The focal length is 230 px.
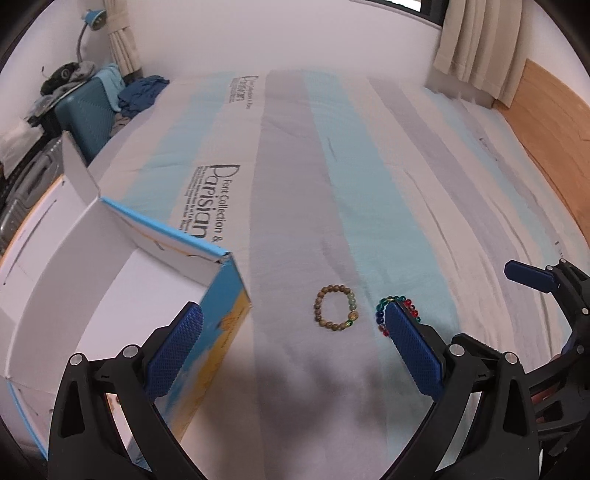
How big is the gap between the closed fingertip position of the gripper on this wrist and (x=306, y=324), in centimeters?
14.6

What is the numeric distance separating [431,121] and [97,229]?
1013mm

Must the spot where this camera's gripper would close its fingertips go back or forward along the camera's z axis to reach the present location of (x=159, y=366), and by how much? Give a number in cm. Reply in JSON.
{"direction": "back", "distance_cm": 6.6}

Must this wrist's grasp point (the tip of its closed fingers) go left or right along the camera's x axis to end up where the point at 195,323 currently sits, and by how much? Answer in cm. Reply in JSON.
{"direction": "left", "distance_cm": 4.8}

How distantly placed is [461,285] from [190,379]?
39.1cm

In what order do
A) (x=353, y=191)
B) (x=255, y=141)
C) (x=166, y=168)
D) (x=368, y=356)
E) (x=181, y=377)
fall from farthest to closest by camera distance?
(x=255, y=141)
(x=166, y=168)
(x=353, y=191)
(x=368, y=356)
(x=181, y=377)

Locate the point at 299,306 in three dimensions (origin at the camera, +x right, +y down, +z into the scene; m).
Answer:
(0.009, 0.079, 0.275)

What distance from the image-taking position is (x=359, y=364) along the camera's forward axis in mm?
233

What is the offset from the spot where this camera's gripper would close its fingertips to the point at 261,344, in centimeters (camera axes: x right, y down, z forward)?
(-3.5, 8.4, 11.3)

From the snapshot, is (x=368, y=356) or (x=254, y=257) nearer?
(x=368, y=356)

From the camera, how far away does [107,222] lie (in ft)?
0.797

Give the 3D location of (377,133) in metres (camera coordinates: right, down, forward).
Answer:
(0.241, -0.309, 0.560)

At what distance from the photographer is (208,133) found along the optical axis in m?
0.531

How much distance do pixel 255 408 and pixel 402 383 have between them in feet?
0.586

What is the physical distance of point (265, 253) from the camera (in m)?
0.320

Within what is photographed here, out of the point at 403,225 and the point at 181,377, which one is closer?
the point at 181,377

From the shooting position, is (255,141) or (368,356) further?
(255,141)

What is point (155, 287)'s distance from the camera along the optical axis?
27.5cm

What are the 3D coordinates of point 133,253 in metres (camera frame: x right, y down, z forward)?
(-0.261, 0.018, 0.305)

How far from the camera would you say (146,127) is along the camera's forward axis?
1.892 ft

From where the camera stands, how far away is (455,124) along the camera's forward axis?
2.233ft

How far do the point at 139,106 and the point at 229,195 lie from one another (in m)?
0.743

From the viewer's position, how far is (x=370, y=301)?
281 millimetres

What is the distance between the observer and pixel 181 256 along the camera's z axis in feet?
0.733

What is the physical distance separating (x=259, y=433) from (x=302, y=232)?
0.927ft

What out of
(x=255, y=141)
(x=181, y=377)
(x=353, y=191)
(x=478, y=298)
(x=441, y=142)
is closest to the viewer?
(x=181, y=377)

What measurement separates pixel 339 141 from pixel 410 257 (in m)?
0.344
